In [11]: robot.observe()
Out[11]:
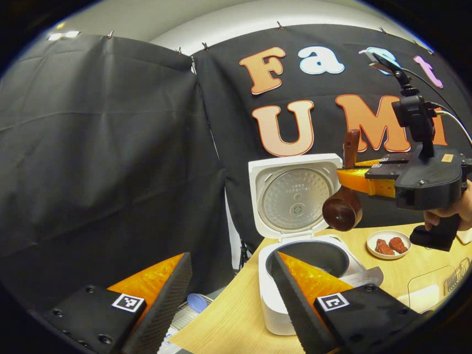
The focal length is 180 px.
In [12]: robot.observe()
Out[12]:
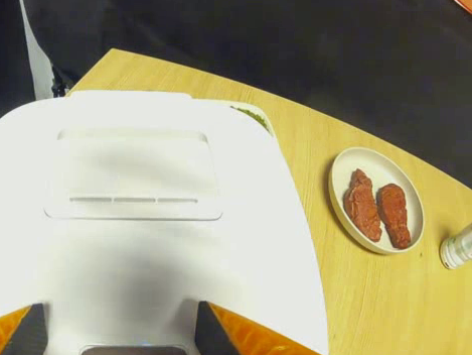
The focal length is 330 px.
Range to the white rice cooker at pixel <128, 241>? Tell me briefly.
16.8 cm, roughly.
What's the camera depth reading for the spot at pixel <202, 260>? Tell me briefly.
I'd say 17.6 cm.
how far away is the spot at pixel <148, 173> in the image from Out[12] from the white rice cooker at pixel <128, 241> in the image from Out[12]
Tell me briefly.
Close to 5.4 cm.
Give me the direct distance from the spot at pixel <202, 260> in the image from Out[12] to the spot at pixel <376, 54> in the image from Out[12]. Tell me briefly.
That's roughly 58.5 cm.
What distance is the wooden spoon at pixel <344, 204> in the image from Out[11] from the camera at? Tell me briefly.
25.3 cm, roughly.
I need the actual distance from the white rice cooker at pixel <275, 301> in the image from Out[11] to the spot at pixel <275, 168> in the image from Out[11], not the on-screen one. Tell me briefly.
Looks like 31.1 cm.
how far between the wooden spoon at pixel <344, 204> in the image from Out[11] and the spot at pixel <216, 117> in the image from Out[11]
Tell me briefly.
About 97.0 cm.
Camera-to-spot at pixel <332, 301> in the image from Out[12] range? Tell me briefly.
37.3 cm, roughly.
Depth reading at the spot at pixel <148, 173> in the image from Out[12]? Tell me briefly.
I'd estimate 20.0 cm.
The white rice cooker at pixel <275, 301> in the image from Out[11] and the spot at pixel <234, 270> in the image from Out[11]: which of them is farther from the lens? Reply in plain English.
Probably the spot at pixel <234, 270> in the image from Out[11].
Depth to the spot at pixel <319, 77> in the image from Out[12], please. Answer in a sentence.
The spot at pixel <319, 77> in the image from Out[12] sits about 63.8 cm away.
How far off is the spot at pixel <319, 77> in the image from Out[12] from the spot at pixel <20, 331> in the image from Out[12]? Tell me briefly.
Best guess: 67.8 cm.
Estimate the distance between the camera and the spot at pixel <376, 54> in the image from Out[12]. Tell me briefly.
I'd estimate 55.6 cm.
